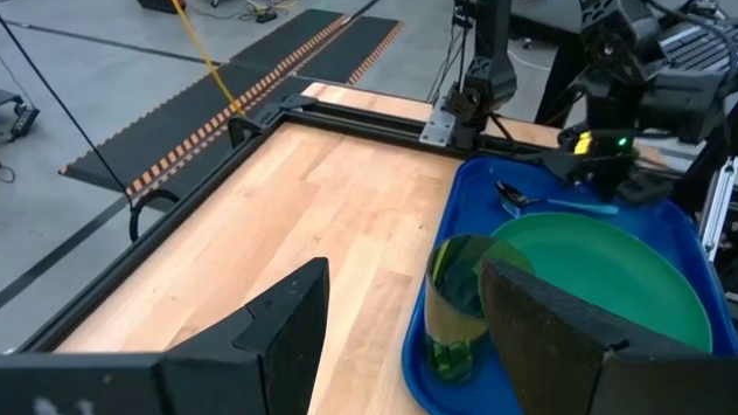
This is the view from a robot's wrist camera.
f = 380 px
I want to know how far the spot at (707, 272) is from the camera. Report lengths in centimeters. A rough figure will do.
About 47 cm.

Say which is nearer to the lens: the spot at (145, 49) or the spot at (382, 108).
The spot at (382, 108).

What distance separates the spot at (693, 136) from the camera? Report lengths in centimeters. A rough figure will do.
About 41 cm.

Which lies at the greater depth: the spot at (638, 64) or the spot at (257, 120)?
The spot at (257, 120).

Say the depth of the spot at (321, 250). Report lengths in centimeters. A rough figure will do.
About 53 cm.

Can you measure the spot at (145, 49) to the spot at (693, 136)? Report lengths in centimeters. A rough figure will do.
About 369 cm.

